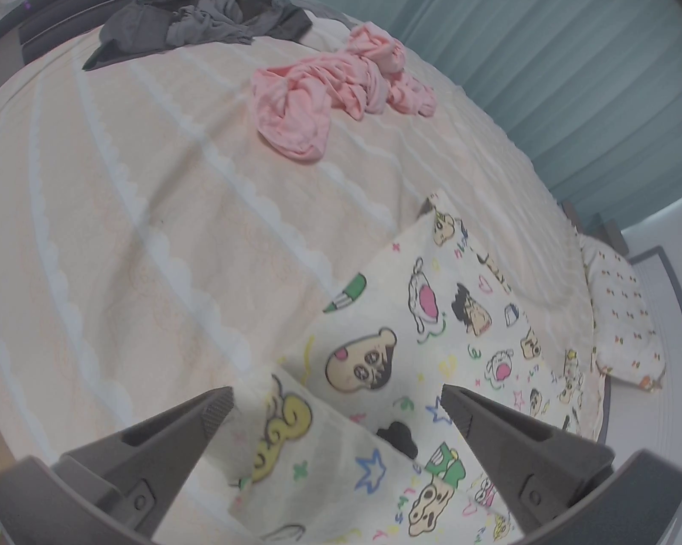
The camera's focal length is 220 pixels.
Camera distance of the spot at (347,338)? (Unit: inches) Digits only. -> 5.4
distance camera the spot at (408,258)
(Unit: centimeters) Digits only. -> 17.1
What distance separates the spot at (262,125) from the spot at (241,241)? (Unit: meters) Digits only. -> 0.125
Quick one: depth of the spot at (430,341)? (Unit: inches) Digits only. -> 6.3
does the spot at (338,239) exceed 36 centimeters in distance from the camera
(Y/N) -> N
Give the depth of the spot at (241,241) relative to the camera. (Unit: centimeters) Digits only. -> 14.3
